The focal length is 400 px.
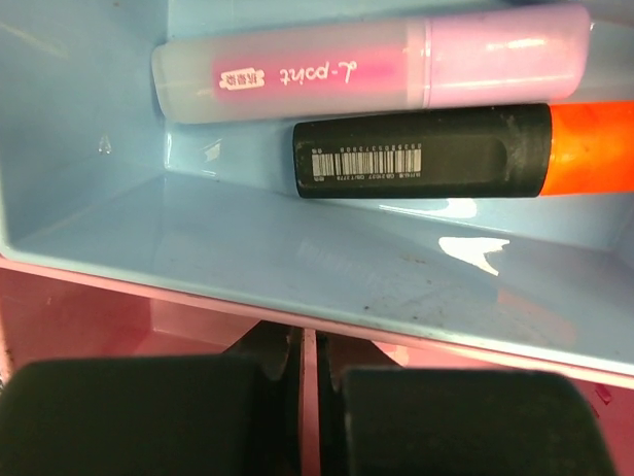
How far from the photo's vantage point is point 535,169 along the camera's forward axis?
113 mm

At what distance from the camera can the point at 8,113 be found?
7.3 cm

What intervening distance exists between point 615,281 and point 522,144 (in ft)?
0.17

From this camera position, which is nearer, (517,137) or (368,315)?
(368,315)

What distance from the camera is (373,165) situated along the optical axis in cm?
12.0

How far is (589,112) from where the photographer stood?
0.11m

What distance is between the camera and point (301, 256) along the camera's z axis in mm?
100

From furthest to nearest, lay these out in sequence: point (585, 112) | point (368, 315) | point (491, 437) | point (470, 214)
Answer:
point (470, 214)
point (585, 112)
point (368, 315)
point (491, 437)

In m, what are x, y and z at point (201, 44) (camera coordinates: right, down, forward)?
(-0.033, -0.055, 0.114)

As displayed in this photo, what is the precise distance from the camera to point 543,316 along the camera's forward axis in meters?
0.09

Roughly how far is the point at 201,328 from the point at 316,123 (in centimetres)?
9.5

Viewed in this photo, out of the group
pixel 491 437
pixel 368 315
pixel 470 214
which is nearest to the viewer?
pixel 491 437

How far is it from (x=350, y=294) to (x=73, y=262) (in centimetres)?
5.7

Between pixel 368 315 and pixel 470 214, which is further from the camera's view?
pixel 470 214

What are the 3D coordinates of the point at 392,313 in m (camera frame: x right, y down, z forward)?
(0.016, 0.016, 0.083)

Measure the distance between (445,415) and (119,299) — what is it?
12.5cm

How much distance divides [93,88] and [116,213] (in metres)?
0.03

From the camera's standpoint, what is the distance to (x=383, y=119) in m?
0.12

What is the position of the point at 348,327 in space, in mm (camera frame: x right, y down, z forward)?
(6, 18, 82)

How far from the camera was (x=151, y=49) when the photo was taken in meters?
0.12

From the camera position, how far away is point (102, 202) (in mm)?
106

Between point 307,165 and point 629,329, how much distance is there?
9.3cm

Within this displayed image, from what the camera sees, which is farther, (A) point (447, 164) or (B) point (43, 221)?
(A) point (447, 164)
